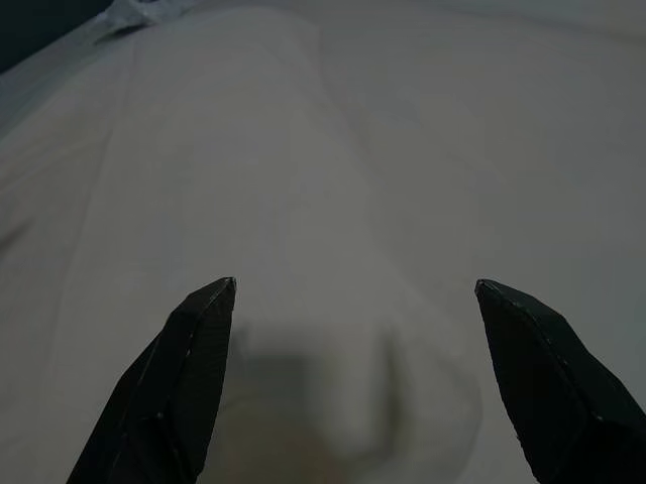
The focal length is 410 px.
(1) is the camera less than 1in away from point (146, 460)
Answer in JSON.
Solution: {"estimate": false}
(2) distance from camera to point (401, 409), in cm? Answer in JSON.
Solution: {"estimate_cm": 21.3}
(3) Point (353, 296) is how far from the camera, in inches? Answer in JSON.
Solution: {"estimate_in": 9.5}
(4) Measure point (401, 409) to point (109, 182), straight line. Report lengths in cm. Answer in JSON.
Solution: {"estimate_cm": 25.2}
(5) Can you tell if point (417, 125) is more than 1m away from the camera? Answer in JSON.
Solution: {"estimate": false}
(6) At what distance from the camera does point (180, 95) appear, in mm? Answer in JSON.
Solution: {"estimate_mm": 369}
